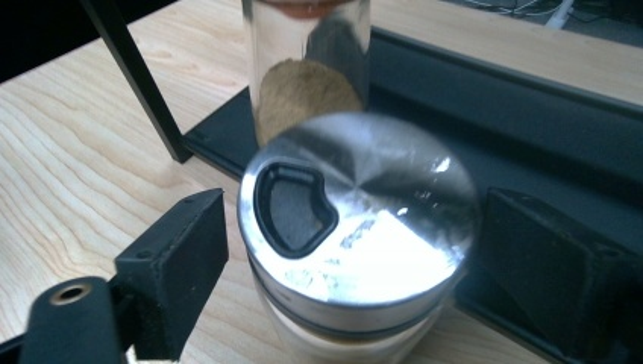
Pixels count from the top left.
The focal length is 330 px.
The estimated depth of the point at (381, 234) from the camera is 6.4 cm.
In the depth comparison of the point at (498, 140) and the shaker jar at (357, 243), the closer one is the shaker jar at (357, 243).
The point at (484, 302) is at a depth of 14.9 cm.
